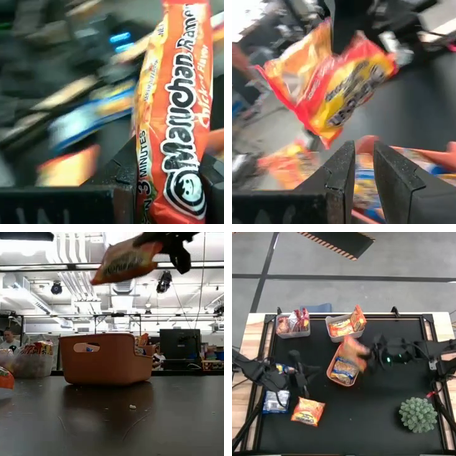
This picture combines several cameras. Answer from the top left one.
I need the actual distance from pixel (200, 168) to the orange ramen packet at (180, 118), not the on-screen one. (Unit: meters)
Roughly 0.020 meters.
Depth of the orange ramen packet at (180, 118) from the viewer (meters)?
About 0.076 meters from the camera.
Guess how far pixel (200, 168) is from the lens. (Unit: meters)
About 0.066 meters from the camera.
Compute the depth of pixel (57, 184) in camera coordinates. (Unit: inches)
It's roughly 17.0 inches from the lens.
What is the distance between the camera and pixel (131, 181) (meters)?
Roughly 0.061 meters from the viewpoint.
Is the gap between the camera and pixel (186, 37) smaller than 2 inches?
no
